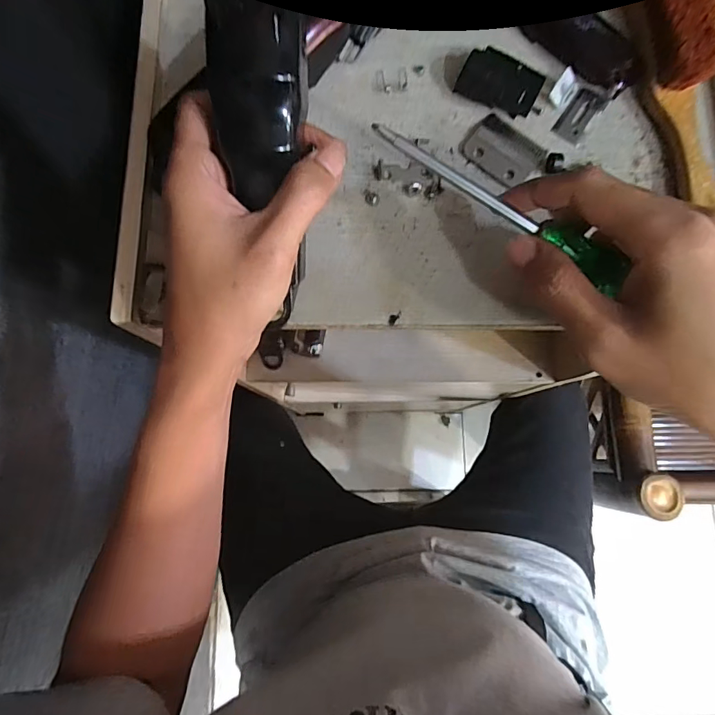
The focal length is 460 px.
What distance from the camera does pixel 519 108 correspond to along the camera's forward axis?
11.76 inches

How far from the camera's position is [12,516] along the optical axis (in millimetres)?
451

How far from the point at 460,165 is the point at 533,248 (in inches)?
4.14

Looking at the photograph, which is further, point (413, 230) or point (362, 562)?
point (362, 562)

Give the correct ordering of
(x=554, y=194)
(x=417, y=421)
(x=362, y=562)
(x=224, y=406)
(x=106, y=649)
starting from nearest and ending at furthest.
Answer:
(x=554, y=194), (x=224, y=406), (x=106, y=649), (x=362, y=562), (x=417, y=421)

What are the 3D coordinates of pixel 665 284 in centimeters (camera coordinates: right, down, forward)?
(12.5, -3.0, 18.6)

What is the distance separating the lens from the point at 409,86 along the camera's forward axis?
1.021 ft

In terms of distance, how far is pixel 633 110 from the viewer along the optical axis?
1.004 feet

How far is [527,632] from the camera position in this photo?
412mm

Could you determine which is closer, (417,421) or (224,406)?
(224,406)

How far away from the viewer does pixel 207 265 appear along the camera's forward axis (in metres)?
0.223

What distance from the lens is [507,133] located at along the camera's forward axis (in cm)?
30.5

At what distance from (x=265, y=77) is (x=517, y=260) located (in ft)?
0.501

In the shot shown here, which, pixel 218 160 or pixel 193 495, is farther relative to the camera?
pixel 193 495

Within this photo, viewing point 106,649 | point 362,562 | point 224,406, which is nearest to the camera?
point 224,406

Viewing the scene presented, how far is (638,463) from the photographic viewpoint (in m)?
0.708

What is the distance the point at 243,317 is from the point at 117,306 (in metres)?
0.098

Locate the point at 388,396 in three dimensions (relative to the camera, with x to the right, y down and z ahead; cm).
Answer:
(5.6, 7.0, 83.3)

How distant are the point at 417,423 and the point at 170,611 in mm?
881

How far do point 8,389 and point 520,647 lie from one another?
526 mm

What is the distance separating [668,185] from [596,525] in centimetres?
73.3

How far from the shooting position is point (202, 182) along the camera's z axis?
22.1cm

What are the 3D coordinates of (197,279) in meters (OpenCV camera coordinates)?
(-0.078, -0.038, 0.225)
